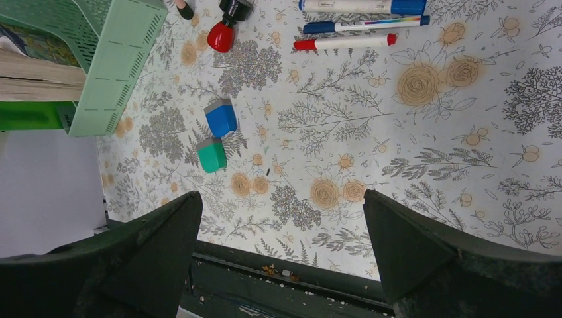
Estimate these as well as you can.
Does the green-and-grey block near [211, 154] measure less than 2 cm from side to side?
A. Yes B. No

B.

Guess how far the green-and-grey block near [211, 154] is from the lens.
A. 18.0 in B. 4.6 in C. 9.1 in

A.

